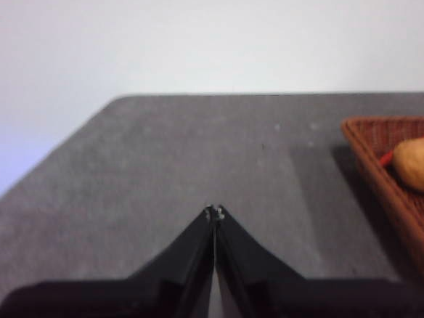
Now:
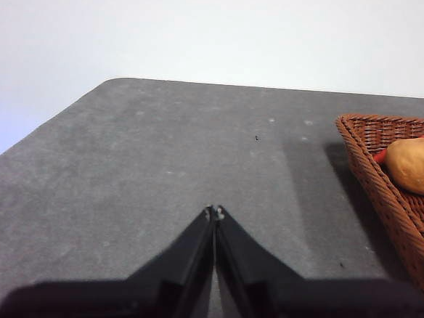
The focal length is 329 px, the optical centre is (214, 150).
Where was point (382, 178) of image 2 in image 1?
[389, 181]
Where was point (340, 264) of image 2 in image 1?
[353, 270]
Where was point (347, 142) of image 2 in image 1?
[353, 147]
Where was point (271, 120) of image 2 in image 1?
[277, 127]
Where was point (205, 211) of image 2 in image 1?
on the gripper
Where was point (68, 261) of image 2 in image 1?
hidden
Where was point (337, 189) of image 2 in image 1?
[346, 194]
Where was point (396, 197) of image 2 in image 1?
[403, 200]
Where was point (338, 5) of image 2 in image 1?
[336, 7]
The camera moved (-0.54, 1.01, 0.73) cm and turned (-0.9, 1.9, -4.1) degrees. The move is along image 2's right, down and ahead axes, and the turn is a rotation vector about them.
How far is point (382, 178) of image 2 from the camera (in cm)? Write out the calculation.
Same point in image 1: (389, 181)
Lens distortion: small
Corrected for the turn = (389, 181) rotated by (0.9, -1.9, 4.1) degrees = (373, 187)
Shift in x = 373 − 382 = -9 px, too small to triangulate
Estimated depth ≈ 30.7 cm
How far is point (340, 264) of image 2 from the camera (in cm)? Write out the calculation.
Same point in image 1: (353, 270)
Lens distortion: small
Corrected for the turn = (353, 270) rotated by (0.9, -1.9, 4.1) degrees = (331, 272)
Shift in x = 331 − 340 = -9 px, too small to triangulate
Estimated depth ≈ 29.2 cm
